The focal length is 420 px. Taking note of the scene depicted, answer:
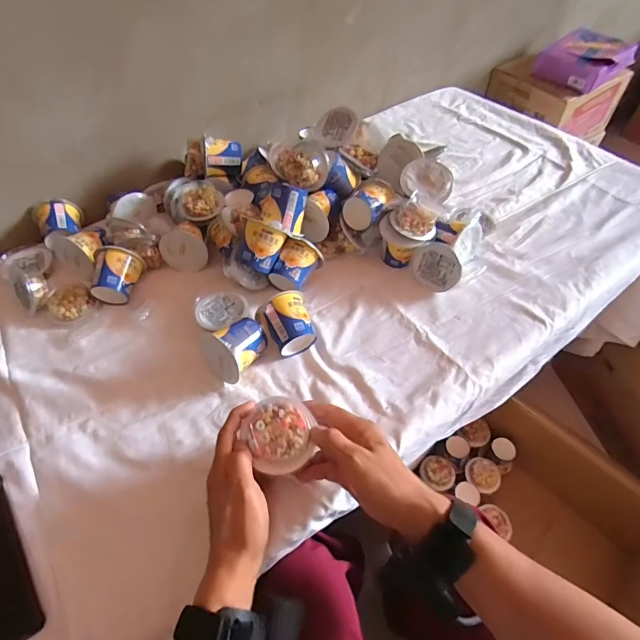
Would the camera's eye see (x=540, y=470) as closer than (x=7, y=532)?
No

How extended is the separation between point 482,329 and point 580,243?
0.26 meters

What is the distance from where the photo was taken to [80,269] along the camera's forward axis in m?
0.62

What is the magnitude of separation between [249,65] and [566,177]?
609 mm

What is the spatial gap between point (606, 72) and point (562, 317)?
0.85 metres

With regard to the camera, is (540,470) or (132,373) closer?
(132,373)

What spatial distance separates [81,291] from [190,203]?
0.20 m

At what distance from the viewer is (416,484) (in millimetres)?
348

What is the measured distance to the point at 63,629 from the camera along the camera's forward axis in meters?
0.34

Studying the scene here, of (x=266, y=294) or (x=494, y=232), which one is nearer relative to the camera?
(x=266, y=294)

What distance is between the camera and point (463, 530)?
313mm

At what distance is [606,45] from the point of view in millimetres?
1070

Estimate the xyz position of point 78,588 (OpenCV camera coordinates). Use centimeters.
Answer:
(-20.8, 23.1, 36.1)

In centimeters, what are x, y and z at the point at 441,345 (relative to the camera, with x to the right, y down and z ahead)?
(15.5, 3.3, 53.6)

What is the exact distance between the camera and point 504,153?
2.758 ft

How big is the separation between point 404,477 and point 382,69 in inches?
34.92

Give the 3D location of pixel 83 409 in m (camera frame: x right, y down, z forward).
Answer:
(-0.272, 0.103, 0.482)

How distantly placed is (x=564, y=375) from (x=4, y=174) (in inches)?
47.93

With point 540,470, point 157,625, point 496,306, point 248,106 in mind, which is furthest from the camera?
point 540,470

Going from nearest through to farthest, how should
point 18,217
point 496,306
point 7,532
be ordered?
point 7,532
point 496,306
point 18,217

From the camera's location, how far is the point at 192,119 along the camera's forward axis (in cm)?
71.9

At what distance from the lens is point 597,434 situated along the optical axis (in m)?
0.98

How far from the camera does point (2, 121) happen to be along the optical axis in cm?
60.2
